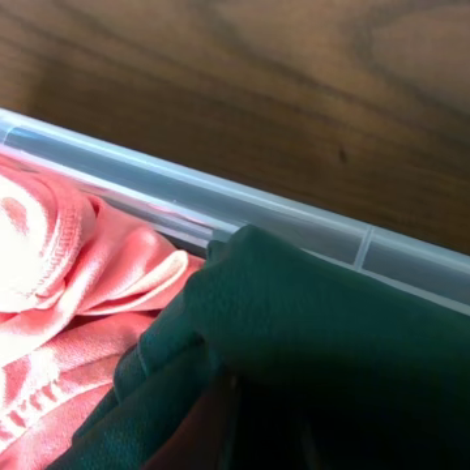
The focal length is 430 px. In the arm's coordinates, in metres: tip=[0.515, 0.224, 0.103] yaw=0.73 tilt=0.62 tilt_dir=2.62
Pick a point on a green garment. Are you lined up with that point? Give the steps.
Green garment: pixel (409, 387)
Spot straight below the gripper: (266, 388)
Gap right in the image ~ 0.029 m
Gap up in the image ~ 0.004 m
Image right, in the arm's axes = (cos(yaw), sin(yaw)) = (cos(0.73), sin(0.73)) = (0.745, 0.667)
Image up, in the arm's axes = (-sin(yaw), cos(yaw)) = (-0.667, 0.745)
Move = gap right * image right + gap up * image up = 0.029 * (0.745, 0.667) + 0.004 * (-0.667, 0.745) = (0.019, 0.022) m
Target = tip + move = (0.515, 0.224) + (0.019, 0.022) = (0.534, 0.246) m
Distance to move = sqrt(0.019**2 + 0.022**2) = 0.029 m
Lined up (within 0.02 m)? 0.029 >= 0.02, so no
